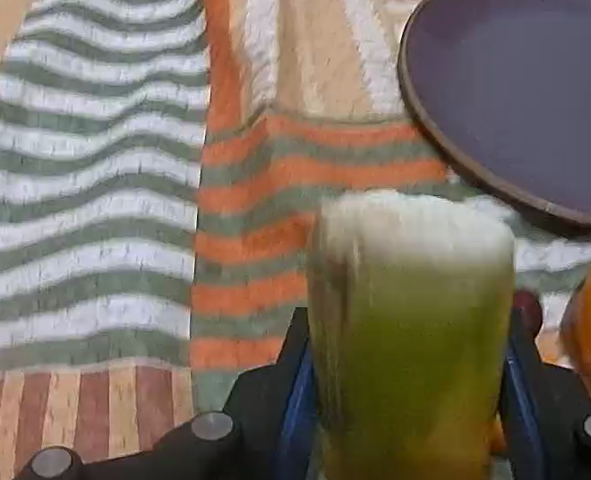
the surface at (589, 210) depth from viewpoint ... 19.8 cm.
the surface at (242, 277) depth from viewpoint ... 21.2 cm.
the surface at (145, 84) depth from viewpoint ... 26.6 cm.
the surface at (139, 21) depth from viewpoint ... 29.4 cm.
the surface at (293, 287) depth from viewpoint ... 20.4 cm.
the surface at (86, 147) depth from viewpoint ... 24.7 cm.
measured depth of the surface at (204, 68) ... 27.3 cm.
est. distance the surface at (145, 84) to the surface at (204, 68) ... 3.2 cm.
